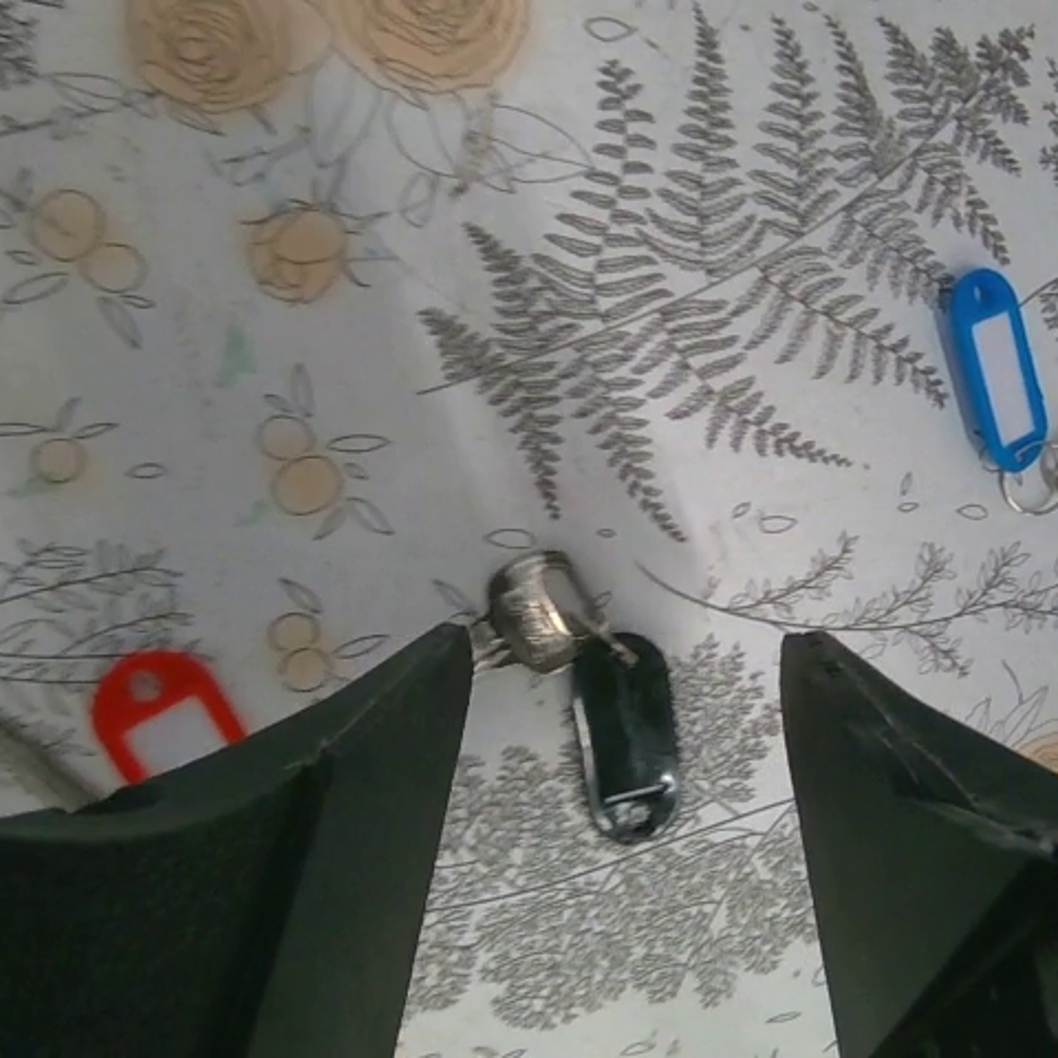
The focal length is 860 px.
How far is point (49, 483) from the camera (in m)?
0.155
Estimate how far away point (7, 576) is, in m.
0.154
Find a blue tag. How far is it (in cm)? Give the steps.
Position in the image: (1001, 395)
Edges: (970, 274), (1020, 470)
Size in pixels = √((1020 - 970)² + (470 - 274)²) = 202 px
Actual size ≈ 4.8 cm
Distance from the camera = focal length · actual size / size in pixels = 860 · 4.8 / 202 = 20.4 cm
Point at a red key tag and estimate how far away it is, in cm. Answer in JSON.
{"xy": [159, 710], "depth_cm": 16.1}
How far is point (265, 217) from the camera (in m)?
0.160
